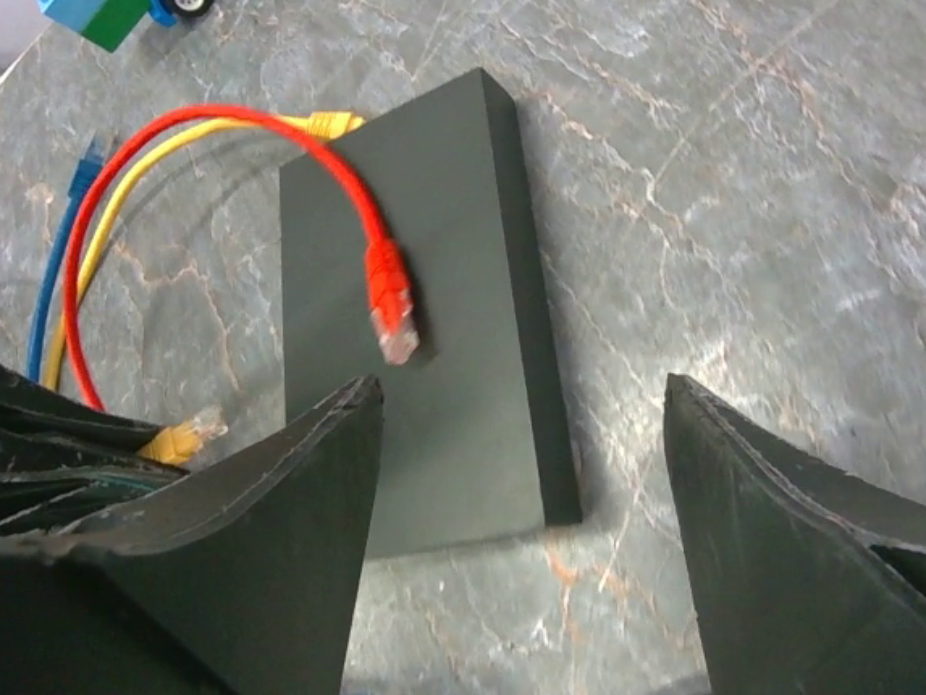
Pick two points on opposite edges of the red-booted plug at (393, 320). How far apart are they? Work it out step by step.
Physical span ≈ 4.3 cm
Edges: (381, 242), (400, 365)
Span in pixels = √((400 − 381)² + (365 − 242)²) = 124 px
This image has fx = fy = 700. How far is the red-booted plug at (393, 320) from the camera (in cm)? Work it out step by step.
Depth = focal length × physical span / span in pixels = 700 × 4.3 / 124 = 24.3 cm
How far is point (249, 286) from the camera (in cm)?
31.6
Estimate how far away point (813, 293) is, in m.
0.199
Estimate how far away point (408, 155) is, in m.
0.253
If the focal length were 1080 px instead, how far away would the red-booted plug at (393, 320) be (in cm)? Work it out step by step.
Depth = focal length × physical span / span in pixels = 1080 × 4.3 / 124 = 37.5 cm
